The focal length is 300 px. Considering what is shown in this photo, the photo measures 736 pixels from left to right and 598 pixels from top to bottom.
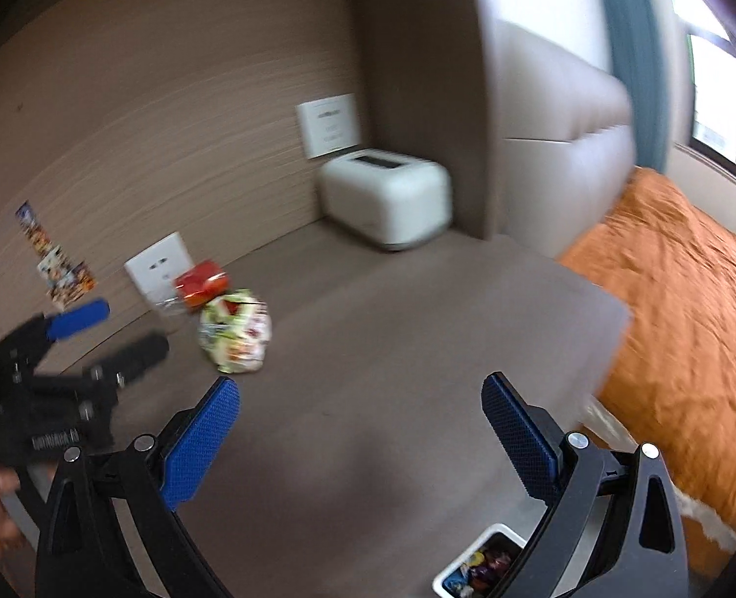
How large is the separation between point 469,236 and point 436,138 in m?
0.135

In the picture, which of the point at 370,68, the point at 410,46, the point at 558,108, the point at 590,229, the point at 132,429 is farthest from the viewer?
the point at 590,229

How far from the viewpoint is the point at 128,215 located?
0.281 m

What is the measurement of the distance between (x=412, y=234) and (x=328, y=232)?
0.137m

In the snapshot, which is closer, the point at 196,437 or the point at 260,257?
the point at 196,437

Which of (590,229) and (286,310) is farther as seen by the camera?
(590,229)

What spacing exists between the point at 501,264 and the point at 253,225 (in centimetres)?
33.9

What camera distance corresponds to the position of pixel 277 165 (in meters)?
0.381

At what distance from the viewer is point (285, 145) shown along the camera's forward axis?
371 mm

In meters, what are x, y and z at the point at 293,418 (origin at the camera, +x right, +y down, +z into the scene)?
(-0.059, 0.096, 0.222)

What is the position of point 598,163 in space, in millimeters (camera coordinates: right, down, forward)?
(711, -411, 647)

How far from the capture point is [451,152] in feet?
1.086

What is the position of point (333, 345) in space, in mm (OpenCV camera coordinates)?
(-31, 43, 275)

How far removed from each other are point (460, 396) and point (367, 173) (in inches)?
10.57

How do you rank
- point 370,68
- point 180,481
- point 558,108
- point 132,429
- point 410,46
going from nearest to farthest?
1. point 180,481
2. point 132,429
3. point 410,46
4. point 370,68
5. point 558,108

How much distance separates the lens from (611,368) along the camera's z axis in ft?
0.672

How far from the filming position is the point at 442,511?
0.509ft

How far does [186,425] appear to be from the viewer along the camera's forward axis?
2.86 inches

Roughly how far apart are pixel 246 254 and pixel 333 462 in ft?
1.094

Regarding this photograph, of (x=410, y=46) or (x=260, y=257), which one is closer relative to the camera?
(x=410, y=46)

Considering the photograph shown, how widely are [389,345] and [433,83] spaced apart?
0.306 metres

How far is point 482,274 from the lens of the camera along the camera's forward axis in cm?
32.0

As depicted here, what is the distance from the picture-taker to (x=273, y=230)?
0.431m
